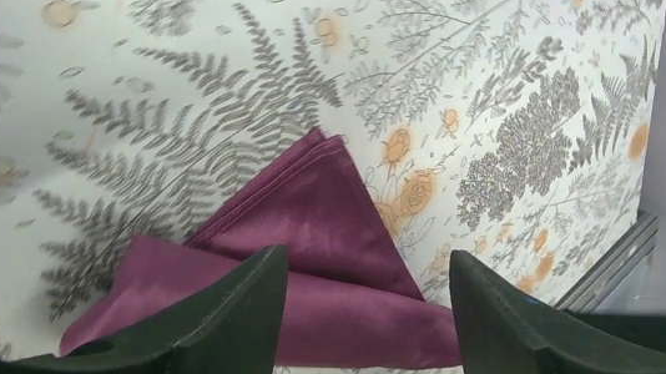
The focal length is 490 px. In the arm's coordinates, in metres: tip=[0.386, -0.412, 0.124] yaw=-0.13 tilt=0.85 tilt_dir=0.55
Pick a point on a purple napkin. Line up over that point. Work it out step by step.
Purple napkin: at (357, 313)
Going straight down, the gripper lands at: (220, 177)
Gap right in the picture ≈ 0.056 m
Gap up in the picture ≈ -0.084 m
Picture right, in the arm's axes = (cos(yaw), sin(yaw)) = (cos(-0.13), sin(-0.13)) = (0.992, -0.130)
Picture up, in the arm's axes = (-sin(yaw), cos(yaw)) = (0.130, 0.992)
Move = gap right × picture right + gap up × picture up = 0.056 × (0.992, -0.130) + (-0.084) × (0.130, 0.992) = (0.045, -0.091) m
Goal = tip + move = (0.386, -0.412) + (0.045, -0.091) = (0.431, -0.503) m
Distance to move = √(0.045² + (-0.091)²) = 0.102 m
Already lined up (within 0.02 m)? 0.102 ≥ 0.02, so no
